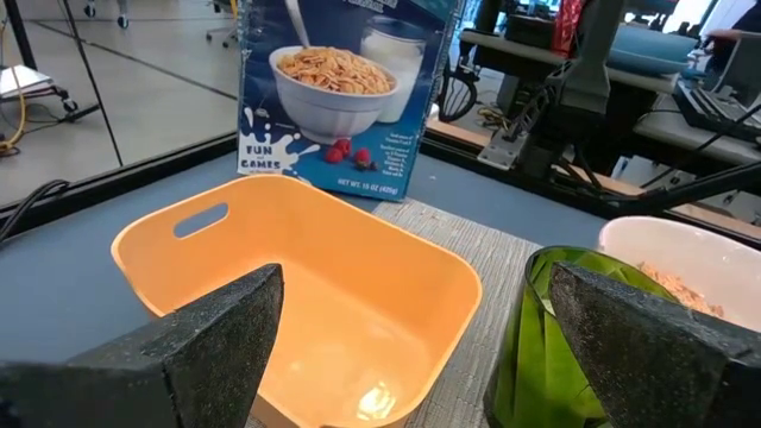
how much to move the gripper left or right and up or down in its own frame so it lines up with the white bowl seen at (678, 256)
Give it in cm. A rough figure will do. right by 26 and down by 10
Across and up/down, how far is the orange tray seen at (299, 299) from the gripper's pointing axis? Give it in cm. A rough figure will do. left by 8 and down by 11
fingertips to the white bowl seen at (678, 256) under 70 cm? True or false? true
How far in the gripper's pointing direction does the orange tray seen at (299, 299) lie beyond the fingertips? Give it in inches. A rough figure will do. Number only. 7
